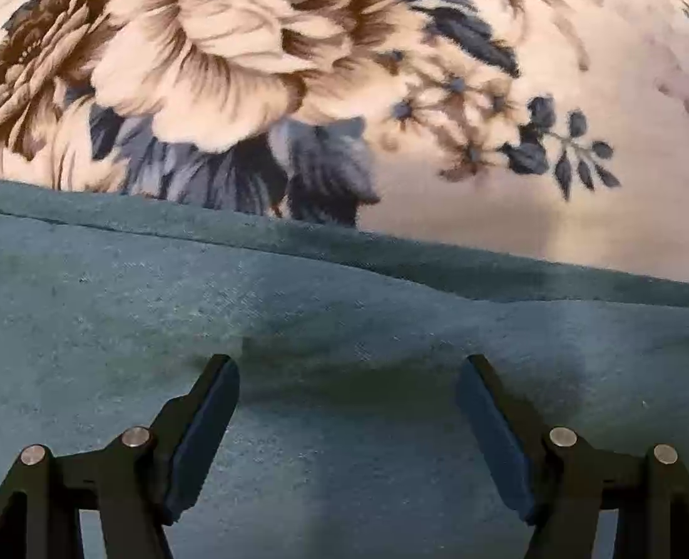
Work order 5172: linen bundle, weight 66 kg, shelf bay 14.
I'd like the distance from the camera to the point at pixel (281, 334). 141 mm
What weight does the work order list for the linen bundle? The work order lists a weight of 66 kg.
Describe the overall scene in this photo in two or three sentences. A two-fingered black gripper reaches in from the bottom of the view, its jaws open over a plain blue-green cloth. Behind the cloth is a pale fabric printed with large cream flowers and dark bluish-grey leaves.
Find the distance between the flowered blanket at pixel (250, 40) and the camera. 166 mm
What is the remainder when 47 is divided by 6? The remainder is 5.
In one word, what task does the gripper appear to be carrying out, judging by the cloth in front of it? Folding
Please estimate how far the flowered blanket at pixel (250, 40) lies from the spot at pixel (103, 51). 97 mm
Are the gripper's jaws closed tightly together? No, they are open.
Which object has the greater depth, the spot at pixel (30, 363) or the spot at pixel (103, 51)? the spot at pixel (103, 51)
